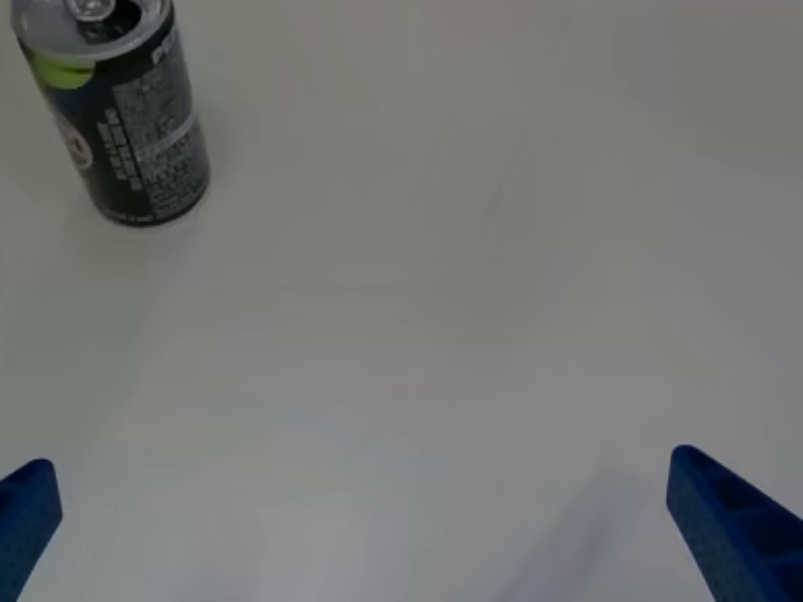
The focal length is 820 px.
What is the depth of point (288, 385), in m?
0.310
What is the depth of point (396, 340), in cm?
32.1
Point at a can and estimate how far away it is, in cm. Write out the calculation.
Location: (119, 89)
Opposite edges: (50, 110), (185, 64)
Size in the image = √((185 − 50)² + (110 − 64)²) = 143 px
Real size ≈ 4.9 cm
Depth = focal length × real size ÷ size in the image = 820 × 4.9 ÷ 143 = 28.1 cm
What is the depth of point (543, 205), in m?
0.354
